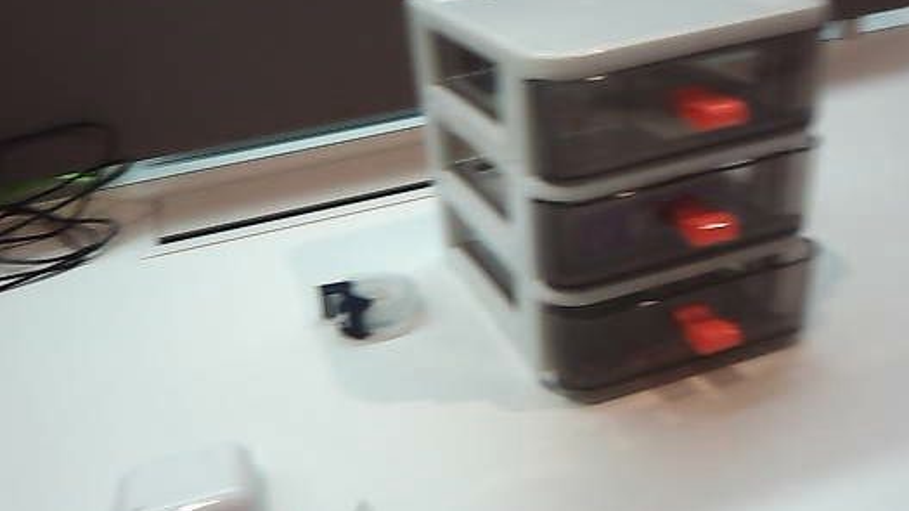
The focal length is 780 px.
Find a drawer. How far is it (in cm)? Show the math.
Pixel: (599, 125)
Opposite edges: (532, 134), (812, 84)
Span in the image = √((812 − 532)² + (134 − 84)²) = 284 px
Real span ≈ 11.3 cm
Depth = focal length × real span ÷ span in the image = 780 × 11.3 ÷ 284 = 31.0 cm
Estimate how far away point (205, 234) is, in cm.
55.8
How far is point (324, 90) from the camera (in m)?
0.66
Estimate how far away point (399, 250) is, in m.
0.51
